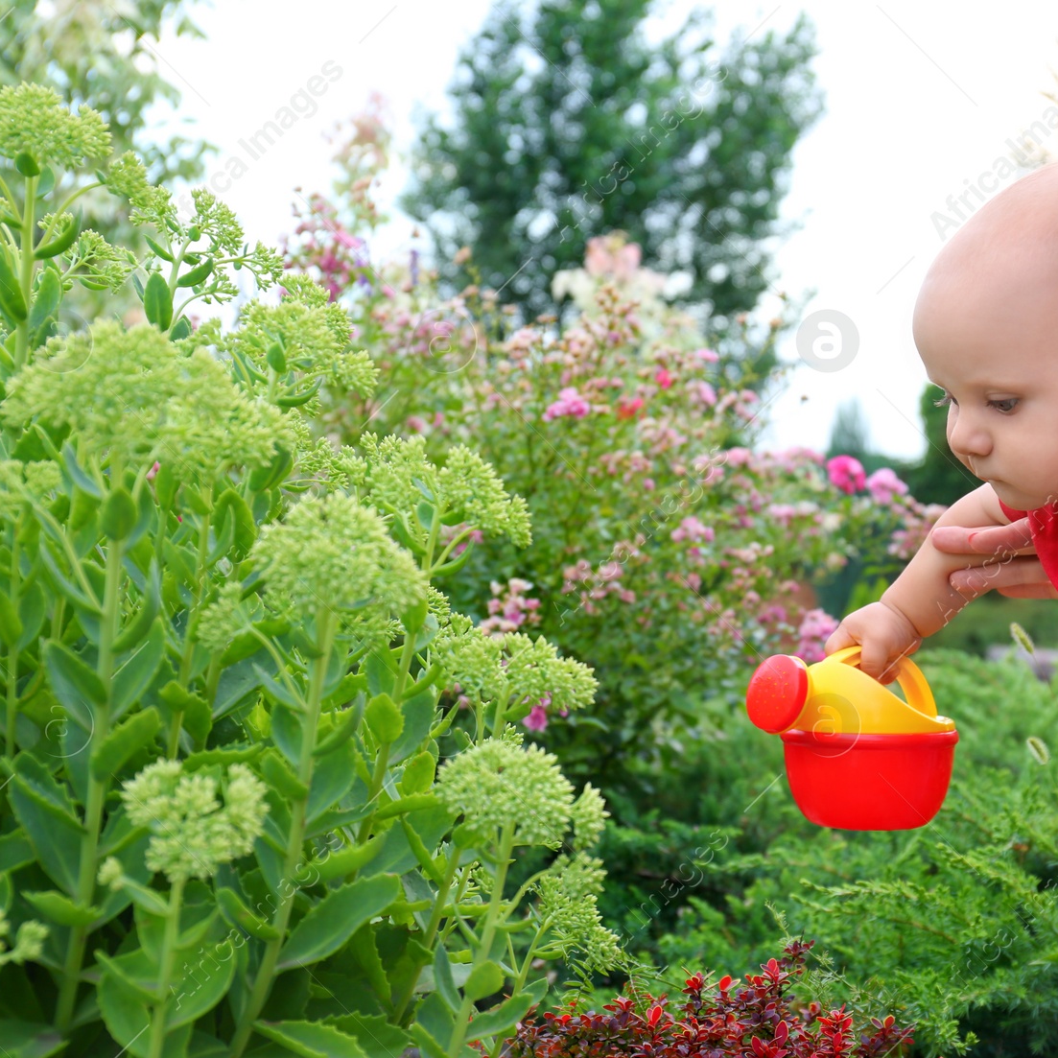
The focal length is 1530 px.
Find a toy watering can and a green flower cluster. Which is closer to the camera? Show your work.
Toy watering can: at (856, 741), depth ≈ 78.5 cm
Green flower cluster: at (148, 401), depth ≈ 50.5 cm
Depths: 50.5 < 78.5
Answer: green flower cluster
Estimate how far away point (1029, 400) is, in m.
0.697
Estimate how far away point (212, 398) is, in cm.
51.1
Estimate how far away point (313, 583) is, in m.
0.492
